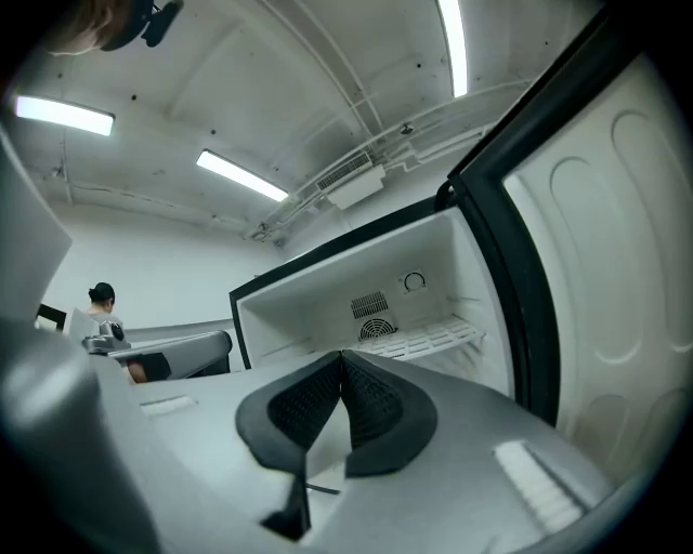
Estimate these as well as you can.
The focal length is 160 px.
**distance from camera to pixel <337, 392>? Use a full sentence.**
The distance between the lens and pixel <337, 392> is 98 mm.

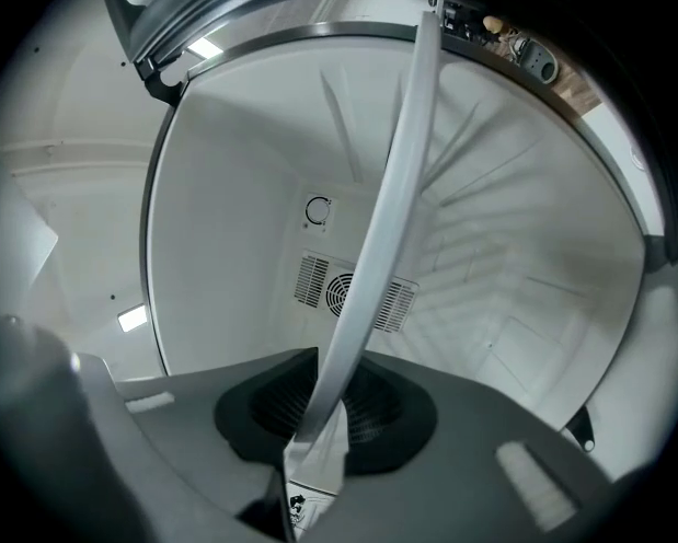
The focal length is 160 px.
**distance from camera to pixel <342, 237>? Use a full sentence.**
The distance between the lens and pixel <342, 237> is 260 mm.

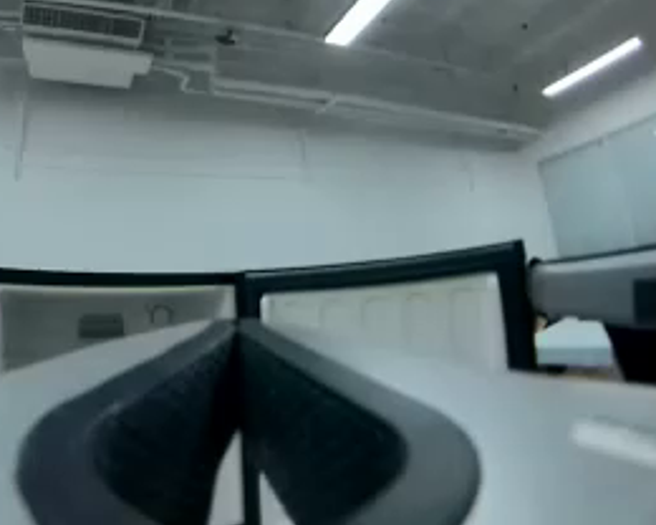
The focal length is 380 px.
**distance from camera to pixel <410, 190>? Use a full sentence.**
The distance between the lens and pixel <410, 190> is 4279 mm.

